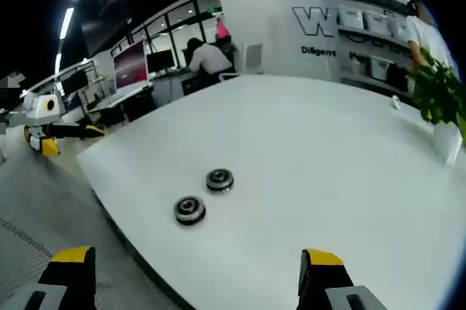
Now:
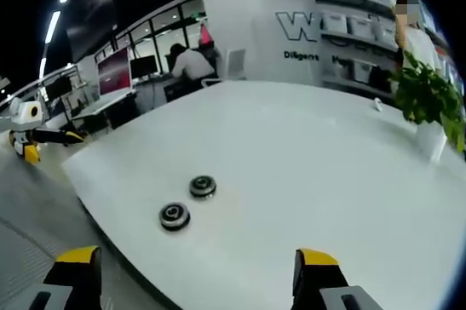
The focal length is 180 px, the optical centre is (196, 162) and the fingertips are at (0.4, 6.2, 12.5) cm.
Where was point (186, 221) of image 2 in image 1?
[201, 215]
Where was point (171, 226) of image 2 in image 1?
[186, 220]
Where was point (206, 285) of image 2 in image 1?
[219, 282]
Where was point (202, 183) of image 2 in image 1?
[219, 176]
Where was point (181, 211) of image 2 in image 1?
[196, 205]
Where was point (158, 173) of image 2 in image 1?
[173, 166]
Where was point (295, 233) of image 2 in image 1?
[308, 230]
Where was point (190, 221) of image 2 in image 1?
[205, 216]
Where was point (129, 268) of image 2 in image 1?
[141, 262]
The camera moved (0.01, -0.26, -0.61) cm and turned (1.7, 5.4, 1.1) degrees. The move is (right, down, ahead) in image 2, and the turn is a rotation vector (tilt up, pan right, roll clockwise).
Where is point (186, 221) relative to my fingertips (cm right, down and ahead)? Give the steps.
In image 1: (201, 215)
Lens distortion: small
Corrected for the turn = (201, 215) rotated by (-1.7, -5.4, -1.1) degrees = (185, 221)
Disparity in x = 185 - 186 = -1 px, too small to triangulate
Depth: about 23.5 cm
Right of the camera: about -1.4 cm
Down from the camera: about 7.9 cm
From the fingertips = (right, down, depth) - fingertips = (-1.4, 7.9, 23.5) - (0.4, 6.2, 12.5) = (-1.8, 1.7, 11.0) cm
Between the fingers? no
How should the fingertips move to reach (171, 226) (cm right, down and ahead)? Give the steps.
In image 1: (186, 220)
Lens distortion: small
Corrected for the turn = (186, 220) rotated by (-1.7, -5.4, -1.1) degrees = (170, 227)
Disparity in x = 170 - 171 = -1 px, too small to triangulate
Depth: about 22.6 cm
Right of the camera: about -3.3 cm
Down from the camera: about 8.3 cm
From the fingertips = (right, down, depth) - fingertips = (-3.3, 8.3, 22.6) - (0.4, 6.2, 12.5) = (-3.7, 2.1, 10.1) cm
Between the fingers? no
